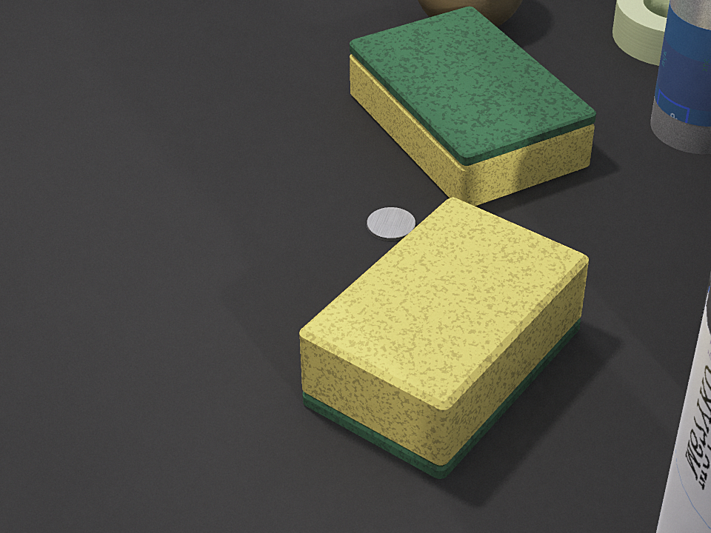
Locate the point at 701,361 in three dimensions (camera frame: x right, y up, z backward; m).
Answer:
(0.078, -0.021, -0.307)

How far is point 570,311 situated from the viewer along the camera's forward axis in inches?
19.70

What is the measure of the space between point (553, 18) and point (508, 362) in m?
0.28

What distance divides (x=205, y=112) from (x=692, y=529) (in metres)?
0.36

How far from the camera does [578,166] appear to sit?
591 mm

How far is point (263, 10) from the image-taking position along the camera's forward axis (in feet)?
2.30

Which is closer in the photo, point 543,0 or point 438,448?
point 438,448

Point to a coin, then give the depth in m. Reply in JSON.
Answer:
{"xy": [390, 223], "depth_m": 0.565}

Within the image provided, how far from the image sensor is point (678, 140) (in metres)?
0.60

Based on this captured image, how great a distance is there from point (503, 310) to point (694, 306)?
97 millimetres

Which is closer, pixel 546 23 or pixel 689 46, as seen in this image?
pixel 689 46

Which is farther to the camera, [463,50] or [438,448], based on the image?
[463,50]

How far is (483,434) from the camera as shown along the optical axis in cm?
47.6

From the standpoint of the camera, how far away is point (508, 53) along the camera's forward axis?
2.007 feet

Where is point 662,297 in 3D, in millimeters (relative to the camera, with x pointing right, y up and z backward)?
(120, -12, -532)

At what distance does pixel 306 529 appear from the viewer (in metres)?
0.45

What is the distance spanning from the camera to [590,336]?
1.693ft

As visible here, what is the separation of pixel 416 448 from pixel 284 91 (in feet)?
0.79
